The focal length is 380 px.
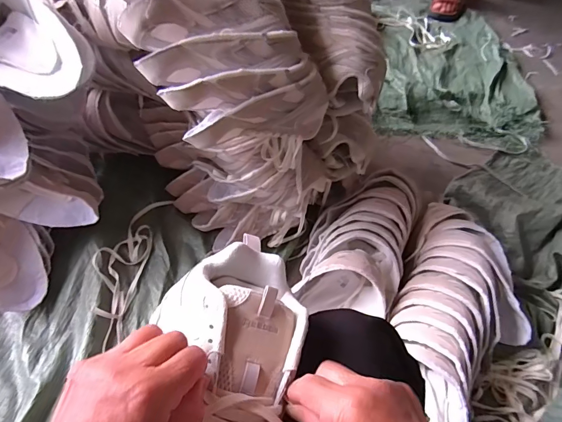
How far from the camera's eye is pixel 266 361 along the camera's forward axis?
298mm

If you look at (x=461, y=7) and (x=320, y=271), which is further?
(x=461, y=7)

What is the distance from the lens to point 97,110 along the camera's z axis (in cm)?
81.8

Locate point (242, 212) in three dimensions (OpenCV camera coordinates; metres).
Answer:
(-0.079, 0.004, 0.782)

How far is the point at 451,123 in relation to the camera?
1072 millimetres

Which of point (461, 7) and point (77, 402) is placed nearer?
point (77, 402)

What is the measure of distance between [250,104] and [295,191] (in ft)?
0.620

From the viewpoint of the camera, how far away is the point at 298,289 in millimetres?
674

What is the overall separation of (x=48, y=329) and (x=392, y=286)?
25.40 inches

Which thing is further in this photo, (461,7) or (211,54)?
(461,7)

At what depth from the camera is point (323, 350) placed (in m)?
0.326

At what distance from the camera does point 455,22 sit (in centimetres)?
140.4

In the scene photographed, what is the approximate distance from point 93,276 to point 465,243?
717mm

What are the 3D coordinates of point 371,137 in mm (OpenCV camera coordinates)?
(169, -136, 714)

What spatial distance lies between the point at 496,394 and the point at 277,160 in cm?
58.1

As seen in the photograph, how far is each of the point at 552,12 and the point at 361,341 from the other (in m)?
1.890

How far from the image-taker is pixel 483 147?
1.058m

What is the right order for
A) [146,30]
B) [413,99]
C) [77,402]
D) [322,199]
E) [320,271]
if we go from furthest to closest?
[413,99], [322,199], [320,271], [146,30], [77,402]

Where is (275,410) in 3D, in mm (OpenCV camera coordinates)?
(-4, 150, 286)

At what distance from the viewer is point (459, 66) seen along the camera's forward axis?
1.248 meters

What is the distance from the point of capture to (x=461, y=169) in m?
1.018

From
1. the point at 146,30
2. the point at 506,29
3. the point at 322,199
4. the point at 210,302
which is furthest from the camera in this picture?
the point at 506,29

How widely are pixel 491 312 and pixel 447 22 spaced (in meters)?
1.163
